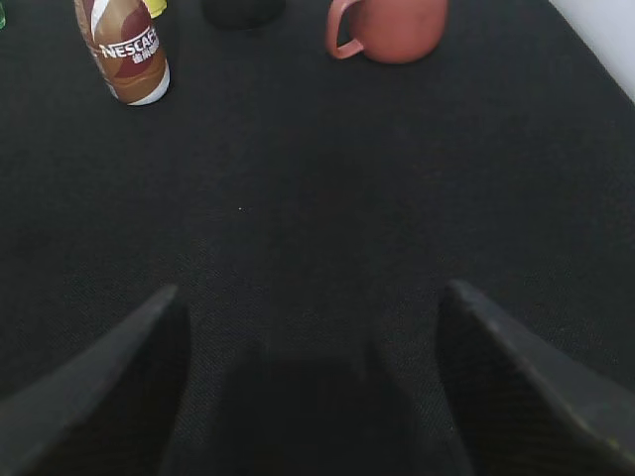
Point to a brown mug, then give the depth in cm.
392,27, 36 centimeters
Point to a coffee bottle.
124,49
